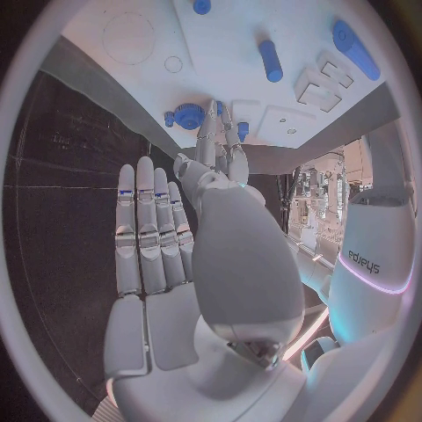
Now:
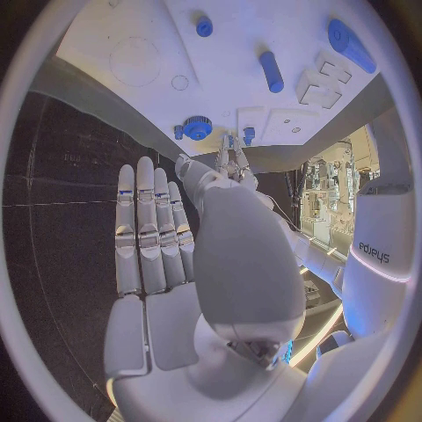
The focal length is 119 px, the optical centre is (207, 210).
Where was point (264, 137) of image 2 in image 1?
[258, 135]
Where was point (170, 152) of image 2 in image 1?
[160, 140]
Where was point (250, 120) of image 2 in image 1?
[245, 114]
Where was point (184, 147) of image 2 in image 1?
[174, 136]
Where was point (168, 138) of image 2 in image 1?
[158, 124]
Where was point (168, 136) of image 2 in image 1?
[158, 123]
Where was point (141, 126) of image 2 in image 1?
[131, 109]
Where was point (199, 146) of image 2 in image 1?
[190, 136]
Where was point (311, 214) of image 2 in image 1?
[300, 219]
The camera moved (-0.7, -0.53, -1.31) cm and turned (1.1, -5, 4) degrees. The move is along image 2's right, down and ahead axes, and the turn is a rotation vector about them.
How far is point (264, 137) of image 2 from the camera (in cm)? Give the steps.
Same point in image 1: (258, 135)
Lens distortion: too large to triangulate
Estimated depth ~ 26.8 cm
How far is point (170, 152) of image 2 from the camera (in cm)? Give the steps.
Same point in image 1: (160, 140)
Lens distortion: too large to triangulate
Estimated depth ~ 33.8 cm
